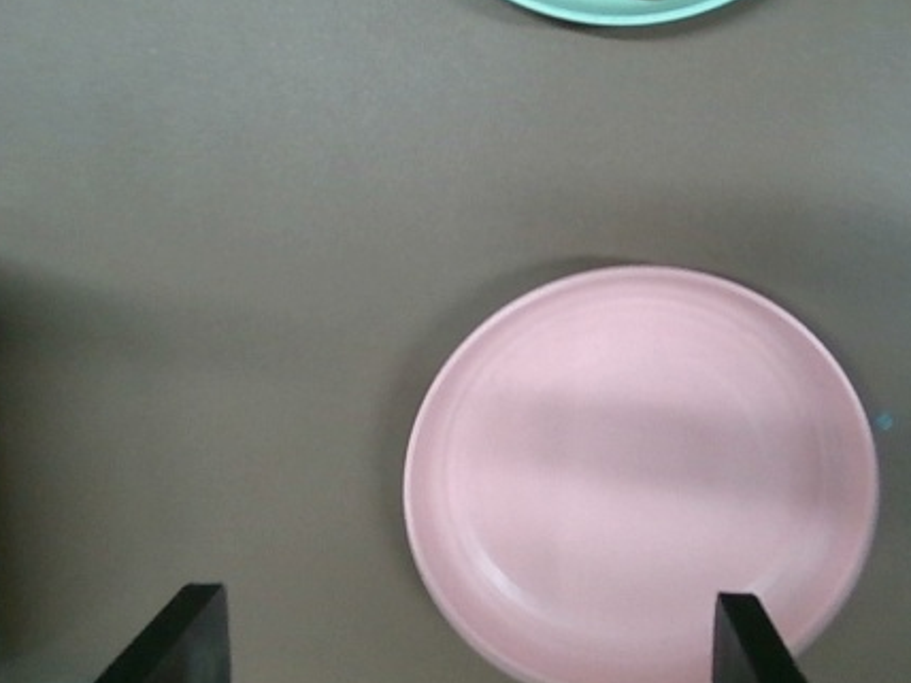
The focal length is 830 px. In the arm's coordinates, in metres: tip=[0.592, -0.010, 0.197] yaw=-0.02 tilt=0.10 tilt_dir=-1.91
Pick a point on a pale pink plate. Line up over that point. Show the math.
Pale pink plate: at (639, 484)
Going straight down, the gripper lands at: (514, 383)
Gap right in the picture ≈ 0.055 m
Gap up in the picture ≈ -0.048 m
Picture right, in the arm's axes = (cos(yaw), sin(yaw)) = (cos(-0.02), sin(-0.02)) = (1.000, -0.020)
Picture up, in the arm's axes = (-sin(yaw), cos(yaw)) = (0.020, 1.000)
Move = gap right * picture right + gap up * picture up = 0.055 * (1.000, -0.020) + (-0.048) * (0.020, 1.000) = (0.054, -0.049) m
New position = tip + move = (0.592, -0.010) + (0.054, -0.049) = (0.646, -0.059) m
Length of the move = sqrt(0.054^2 + (-0.049)^2) = 0.073 m
Already lined up (within 0.02 m)? 0.073 >= 0.02, so no
